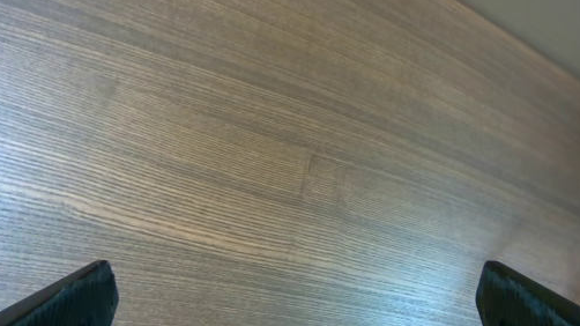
Question: In this picture, how far from the camera is the spot at <12, 113>? Answer in millimetres.
Answer: 243 mm

Question: How far off is the spot at <336, 84> from the spot at <365, 74>? Answer in millimetres.
Answer: 41 mm

Question: Which of the spot at <365, 74> and the spot at <356, 324> is at the front, depth-wise?
Answer: The spot at <356, 324>

Question: For this image, determine the depth of the spot at <463, 22>. Answer in millimetres.
Answer: 476 mm

Question: Does the spot at <336, 84> lie beyond 190 mm of the camera?
Answer: Yes

